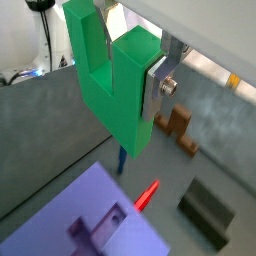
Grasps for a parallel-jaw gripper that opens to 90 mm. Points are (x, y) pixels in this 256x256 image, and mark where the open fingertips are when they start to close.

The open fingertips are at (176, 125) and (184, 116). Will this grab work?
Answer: Yes

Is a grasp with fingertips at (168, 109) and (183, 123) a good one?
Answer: No

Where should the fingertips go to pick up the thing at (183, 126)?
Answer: [[170, 111], [191, 123]]

